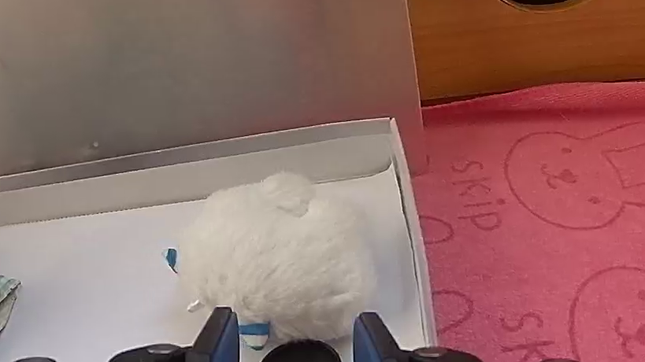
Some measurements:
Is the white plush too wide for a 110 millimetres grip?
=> no
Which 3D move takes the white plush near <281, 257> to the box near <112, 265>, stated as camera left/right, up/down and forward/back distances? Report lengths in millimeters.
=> 89 to the left, 14 down and 69 forward
